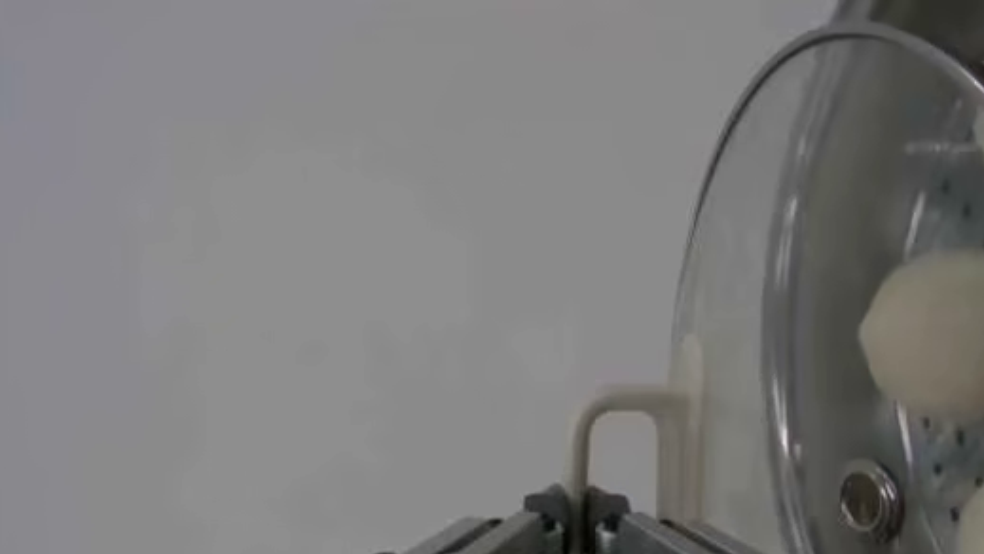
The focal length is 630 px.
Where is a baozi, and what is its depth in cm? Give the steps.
Pixel: (947, 334)
Edges: (917, 259), (983, 418)
Span in pixels = √((983 - 917)² + (418 - 259)²) = 172 px
Actual span ≈ 6.8 cm
Depth = focal length × actual span / span in pixels = 630 × 6.8 / 172 = 24.9 cm
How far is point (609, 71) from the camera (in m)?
0.508
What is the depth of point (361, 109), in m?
0.511
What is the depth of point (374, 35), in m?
0.507
